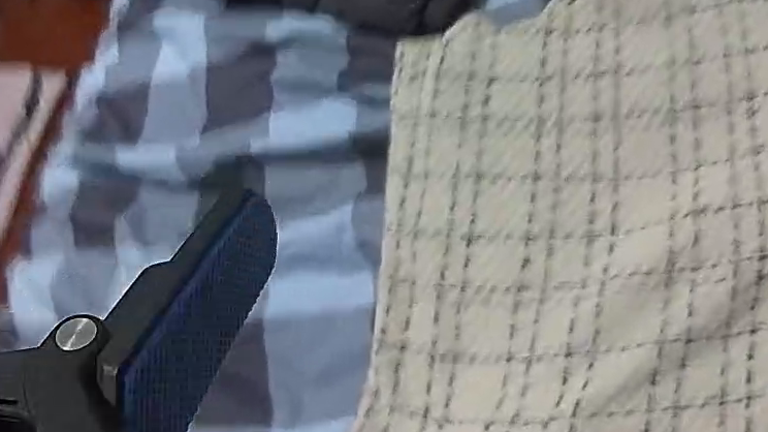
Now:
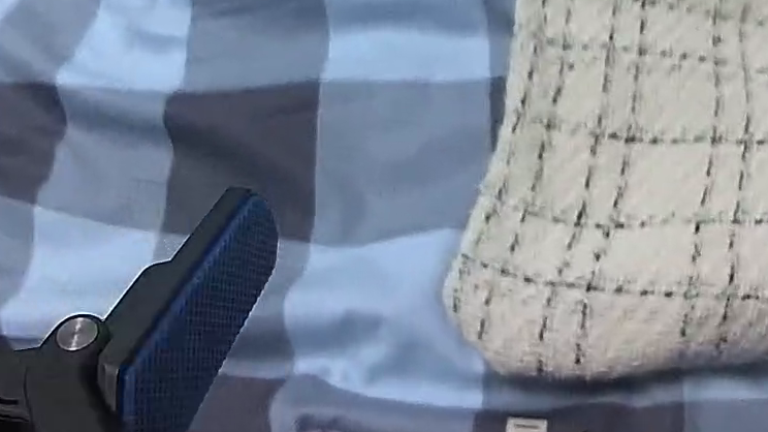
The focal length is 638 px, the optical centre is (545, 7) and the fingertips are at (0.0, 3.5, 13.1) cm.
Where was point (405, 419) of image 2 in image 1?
out of view
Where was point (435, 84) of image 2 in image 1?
[337, 314]
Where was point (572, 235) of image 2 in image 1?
[421, 425]
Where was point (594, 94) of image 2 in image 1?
[429, 325]
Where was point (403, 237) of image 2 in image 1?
[324, 422]
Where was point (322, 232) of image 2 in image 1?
[279, 420]
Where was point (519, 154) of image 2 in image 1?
[382, 370]
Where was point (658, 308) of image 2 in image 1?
out of view
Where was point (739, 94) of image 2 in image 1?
[531, 317]
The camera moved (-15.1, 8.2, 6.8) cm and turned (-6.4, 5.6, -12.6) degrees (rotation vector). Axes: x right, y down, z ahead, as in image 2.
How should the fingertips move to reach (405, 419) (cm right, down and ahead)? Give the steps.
Same point in image 1: out of view, so can't triangulate
Depth ≈ 19.2 cm
Right of the camera ≈ -5.1 cm
Down from the camera ≈ 14.9 cm
Offset = (right, down, depth) - fingertips = (-5.1, 14.9, 19.2) - (0.0, 3.5, 13.1) = (-5.1, 11.4, 6.1) cm
If I closed now, would that point be between the fingertips? no
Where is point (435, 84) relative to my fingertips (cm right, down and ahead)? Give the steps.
Same point in image 1: (337, 314)
Lens distortion: too large to triangulate
Depth ≈ 28.7 cm
Right of the camera ≈ -5.1 cm
Down from the camera ≈ 3.5 cm
Offset = (right, down, depth) - fingertips = (-5.1, 3.5, 28.7) - (0.0, 3.5, 13.1) = (-5.1, 0.0, 15.6) cm
If I closed now, would that point be between the fingertips? no
